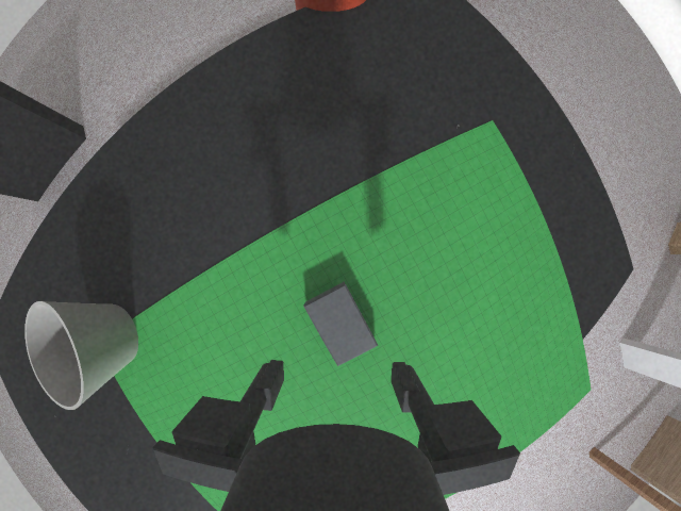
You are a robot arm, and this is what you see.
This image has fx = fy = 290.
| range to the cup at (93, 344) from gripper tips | 18.9 cm |
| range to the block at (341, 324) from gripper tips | 5.8 cm |
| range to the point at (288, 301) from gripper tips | 9.2 cm |
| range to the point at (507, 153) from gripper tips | 25.0 cm |
